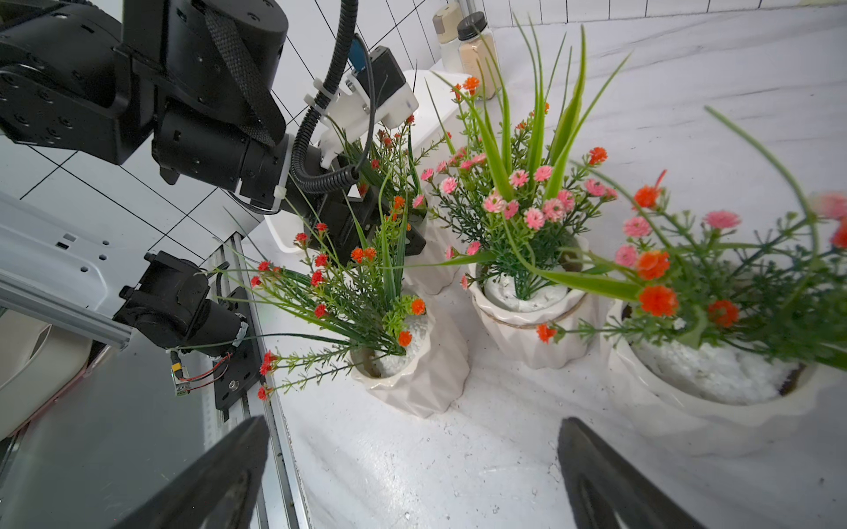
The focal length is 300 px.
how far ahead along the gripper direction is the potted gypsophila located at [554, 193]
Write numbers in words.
Nine centimetres.
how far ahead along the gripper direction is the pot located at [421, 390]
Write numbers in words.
Ten centimetres.
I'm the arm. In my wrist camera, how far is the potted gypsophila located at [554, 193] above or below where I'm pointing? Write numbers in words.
Up five centimetres.
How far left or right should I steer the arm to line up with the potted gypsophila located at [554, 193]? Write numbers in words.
Right seven centimetres.
